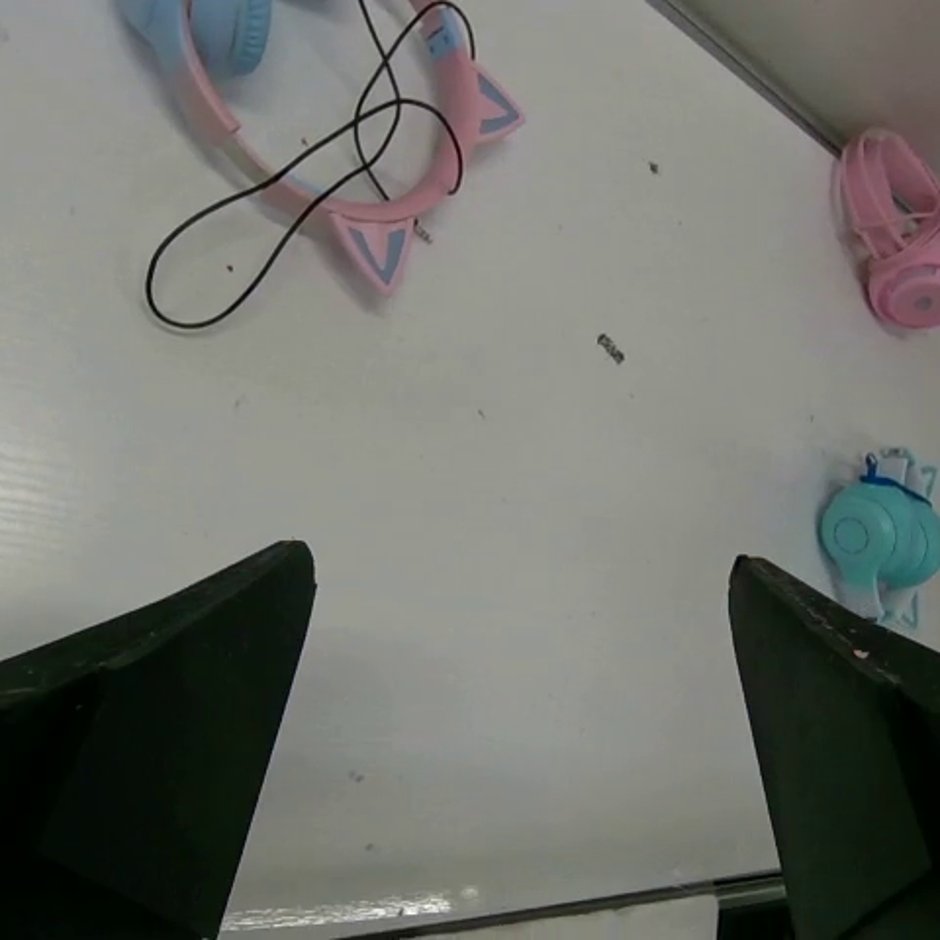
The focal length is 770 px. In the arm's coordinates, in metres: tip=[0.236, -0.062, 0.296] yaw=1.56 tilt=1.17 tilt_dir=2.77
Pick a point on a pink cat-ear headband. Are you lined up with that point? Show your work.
Pink cat-ear headband: pixel (355, 212)
Going straight down, the gripper lands at: (162, 583)
Gap right in the picture ≈ 0.073 m
Gap up in the picture ≈ 0.202 m
Picture right, in the arm's axes = (cos(yaw), sin(yaw)) = (cos(1.56), sin(1.56)) = (0.011, 1.000)
Picture up, in the arm's axes = (-sin(yaw), cos(yaw)) = (-1.000, 0.011)
Move = gap right × picture right + gap up × picture up = 0.073 × (0.011, 1.000) + 0.202 × (-1.000, 0.011) = (-0.201, 0.075) m
New position = tip + move = (0.236, -0.062) + (-0.201, 0.075) = (0.035, 0.013) m
Distance to move = √((-0.201)² + 0.075²) = 0.215 m
Lined up (within 0.02 m)? 0.215 ≥ 0.02, so no
